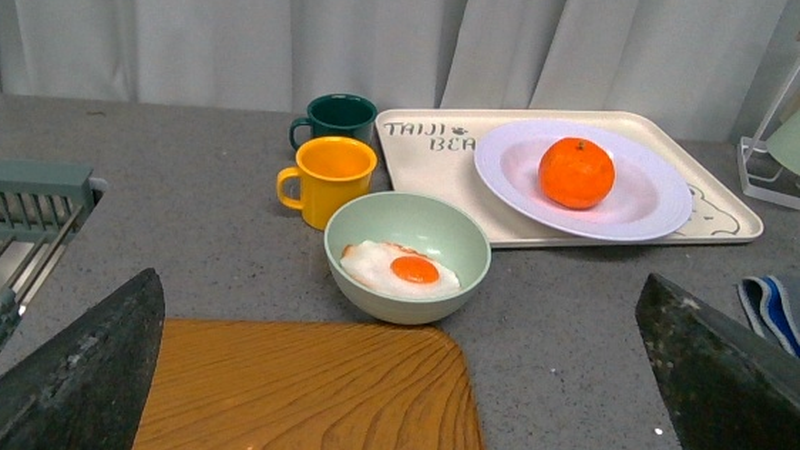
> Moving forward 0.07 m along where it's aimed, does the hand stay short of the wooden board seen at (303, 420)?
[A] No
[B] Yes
B
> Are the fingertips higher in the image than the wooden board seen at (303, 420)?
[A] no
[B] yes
B
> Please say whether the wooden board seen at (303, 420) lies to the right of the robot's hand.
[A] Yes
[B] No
B
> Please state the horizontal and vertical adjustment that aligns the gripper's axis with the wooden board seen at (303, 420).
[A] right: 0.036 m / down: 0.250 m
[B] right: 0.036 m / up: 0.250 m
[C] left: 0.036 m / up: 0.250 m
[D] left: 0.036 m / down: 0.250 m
D
